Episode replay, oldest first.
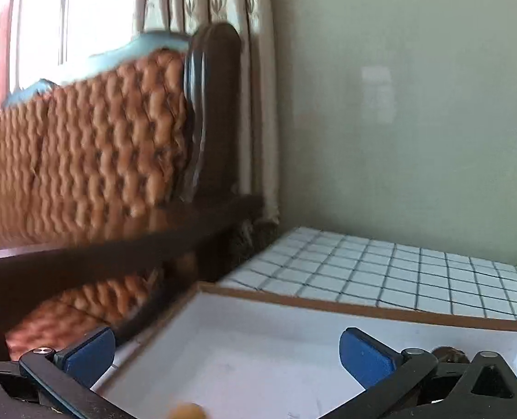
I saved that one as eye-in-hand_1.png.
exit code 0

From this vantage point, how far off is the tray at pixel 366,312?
278 mm
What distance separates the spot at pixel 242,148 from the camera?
670 mm
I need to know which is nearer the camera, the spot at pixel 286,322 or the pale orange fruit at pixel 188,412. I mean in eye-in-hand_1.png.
The pale orange fruit at pixel 188,412
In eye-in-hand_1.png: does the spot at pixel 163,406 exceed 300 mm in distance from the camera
No
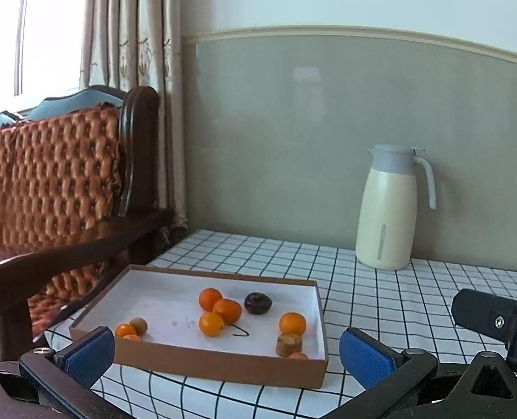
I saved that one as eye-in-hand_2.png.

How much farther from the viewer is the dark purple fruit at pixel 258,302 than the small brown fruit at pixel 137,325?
80 mm
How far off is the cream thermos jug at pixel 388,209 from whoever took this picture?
704 mm
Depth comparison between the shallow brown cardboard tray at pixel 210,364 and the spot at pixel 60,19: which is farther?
The spot at pixel 60,19
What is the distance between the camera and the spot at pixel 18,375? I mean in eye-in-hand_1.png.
68 mm
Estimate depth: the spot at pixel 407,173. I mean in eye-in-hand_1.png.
591 mm
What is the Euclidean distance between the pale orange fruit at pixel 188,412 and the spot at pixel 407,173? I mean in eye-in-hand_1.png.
547 mm
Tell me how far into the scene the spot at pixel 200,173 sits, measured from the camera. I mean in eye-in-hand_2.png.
965 mm
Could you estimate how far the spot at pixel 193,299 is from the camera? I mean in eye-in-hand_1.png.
301 mm
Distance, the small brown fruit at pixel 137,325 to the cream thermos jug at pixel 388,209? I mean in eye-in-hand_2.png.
546 mm
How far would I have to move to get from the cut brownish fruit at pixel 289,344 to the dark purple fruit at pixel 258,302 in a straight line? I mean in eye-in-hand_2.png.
117 mm
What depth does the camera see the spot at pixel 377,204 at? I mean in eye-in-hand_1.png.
628 mm
